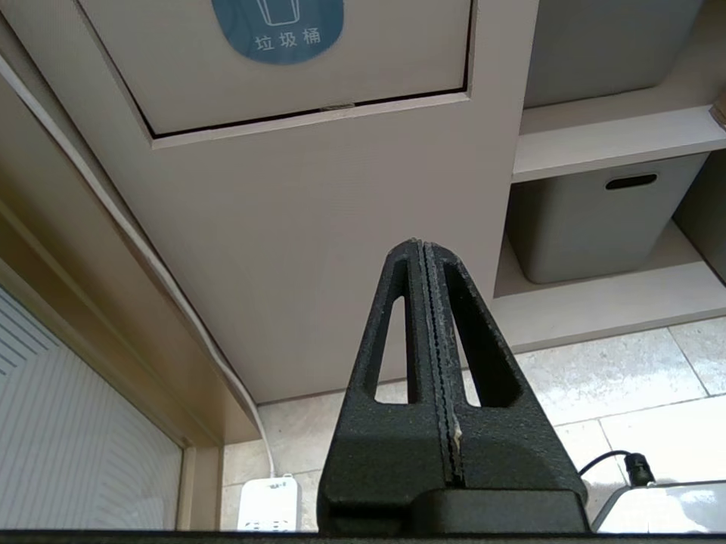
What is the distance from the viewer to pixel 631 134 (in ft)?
1.926

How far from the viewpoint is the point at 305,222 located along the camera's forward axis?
55.7 cm

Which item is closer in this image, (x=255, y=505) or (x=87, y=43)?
(x=87, y=43)

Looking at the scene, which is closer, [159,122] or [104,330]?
[159,122]

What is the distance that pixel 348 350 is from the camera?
792 millimetres

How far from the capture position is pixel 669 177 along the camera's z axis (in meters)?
0.732

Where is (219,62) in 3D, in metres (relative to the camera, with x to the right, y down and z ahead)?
(-0.120, -0.175, 0.412)

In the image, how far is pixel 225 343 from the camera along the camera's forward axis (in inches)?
28.89

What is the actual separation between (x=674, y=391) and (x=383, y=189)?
66.8cm

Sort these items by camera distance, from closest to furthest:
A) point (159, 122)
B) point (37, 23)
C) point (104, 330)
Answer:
point (37, 23)
point (159, 122)
point (104, 330)

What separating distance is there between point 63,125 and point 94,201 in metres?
0.067

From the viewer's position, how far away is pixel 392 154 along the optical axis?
49.8 centimetres

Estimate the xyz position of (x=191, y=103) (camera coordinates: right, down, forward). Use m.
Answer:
(-0.153, -0.151, 0.442)

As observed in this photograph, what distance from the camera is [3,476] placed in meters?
0.408

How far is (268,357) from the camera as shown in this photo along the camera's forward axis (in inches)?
30.71

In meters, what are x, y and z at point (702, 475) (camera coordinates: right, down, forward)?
(0.534, 0.321, 0.738)

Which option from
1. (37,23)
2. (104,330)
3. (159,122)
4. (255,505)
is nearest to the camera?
(37,23)

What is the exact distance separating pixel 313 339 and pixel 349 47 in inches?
17.86

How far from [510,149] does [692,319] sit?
642mm

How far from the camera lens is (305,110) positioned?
0.469m

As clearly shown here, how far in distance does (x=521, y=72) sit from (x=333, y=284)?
1.126 feet

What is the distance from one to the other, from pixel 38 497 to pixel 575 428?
0.748 m

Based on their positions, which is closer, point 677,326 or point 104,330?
point 104,330
